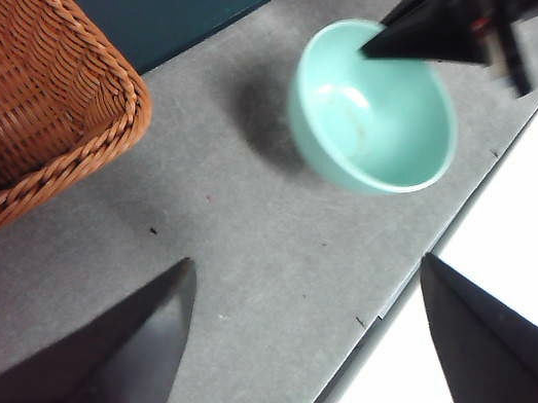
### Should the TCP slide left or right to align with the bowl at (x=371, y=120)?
right

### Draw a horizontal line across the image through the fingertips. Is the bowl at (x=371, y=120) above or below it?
above

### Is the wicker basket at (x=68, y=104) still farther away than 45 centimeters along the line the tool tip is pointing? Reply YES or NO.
NO

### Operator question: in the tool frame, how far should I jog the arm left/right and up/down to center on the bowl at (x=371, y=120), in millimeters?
right: 48 millimeters and down: 32 millimeters

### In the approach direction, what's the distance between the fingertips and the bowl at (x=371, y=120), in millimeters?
253 millimeters

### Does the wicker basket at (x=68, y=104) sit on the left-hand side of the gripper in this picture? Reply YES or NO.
YES

